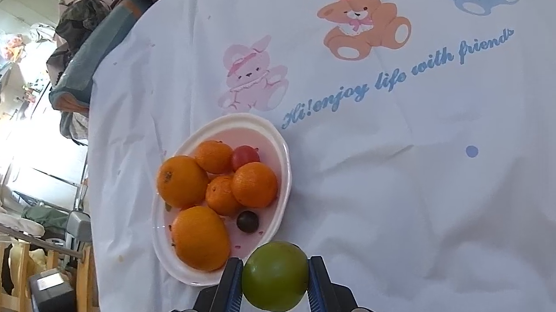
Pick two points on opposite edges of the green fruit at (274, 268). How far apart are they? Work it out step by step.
Real size ≈ 3.1 cm
Opposite edges: (274, 241), (274, 311)
Apparent size = 311 - 241 = 70 px
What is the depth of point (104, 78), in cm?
46.6
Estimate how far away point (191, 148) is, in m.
0.339
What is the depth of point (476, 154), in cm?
16.1
